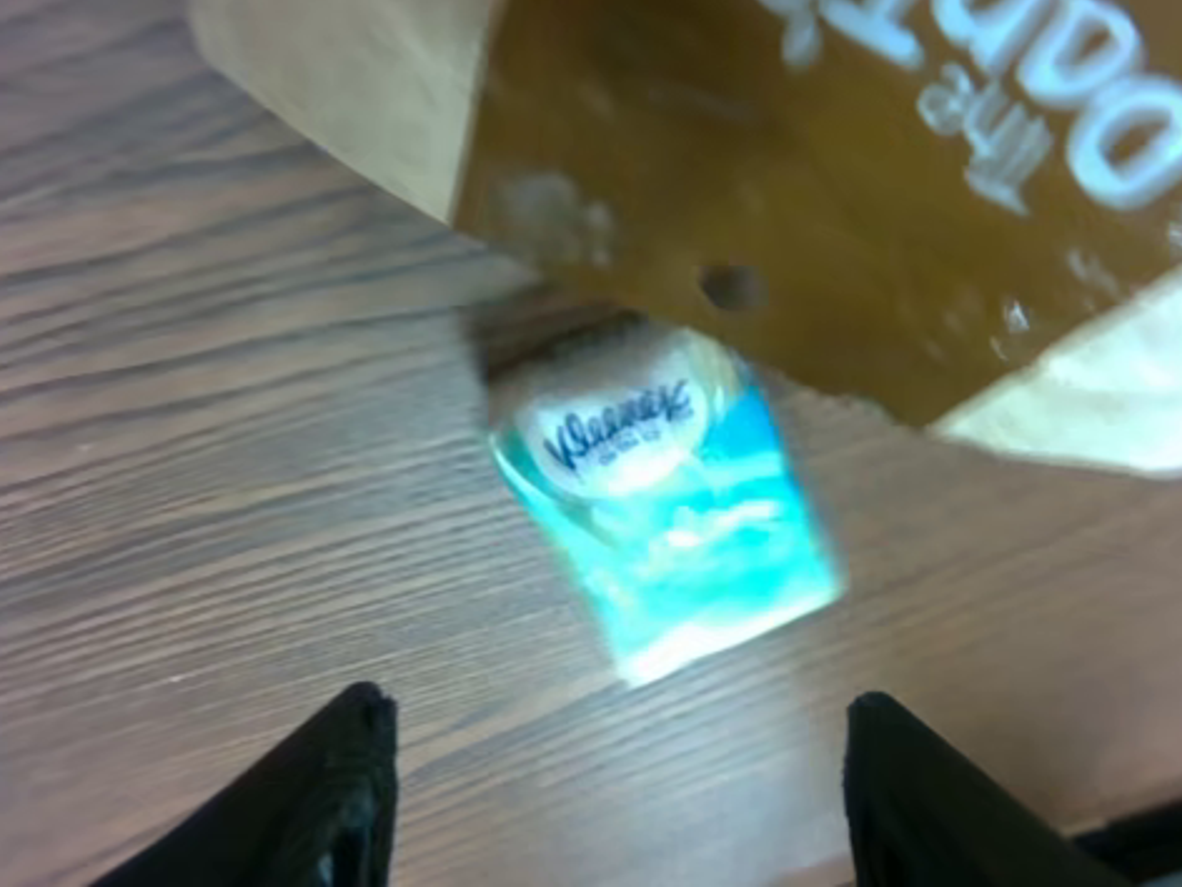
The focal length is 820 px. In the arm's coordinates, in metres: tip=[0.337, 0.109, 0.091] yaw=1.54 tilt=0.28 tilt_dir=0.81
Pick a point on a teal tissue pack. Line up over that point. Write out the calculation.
Teal tissue pack: pixel (639, 457)
Going straight down, the gripper lands at: (564, 411)
Offset right in the picture ≈ 0.013 m
Offset up in the picture ≈ -0.008 m
Picture right, in the arm's axes = (cos(yaw), sin(yaw)) = (cos(1.54), sin(1.54)) = (0.031, 1.000)
Picture up, in the arm's axes = (-sin(yaw), cos(yaw)) = (-1.000, 0.031)
Move = offset right · picture right + offset up · picture up = 0.013 · (0.031, 1.000) + (-0.008) · (-1.000, 0.031) = (0.008, 0.013) m
New position = tip + move = (0.337, 0.109) + (0.008, 0.013) = (0.345, 0.122) m
Length of the move = √(0.008² + 0.013²) = 0.015 m
Lined up before the move (within 0.02 m)? 0.015 < 0.02, so yes
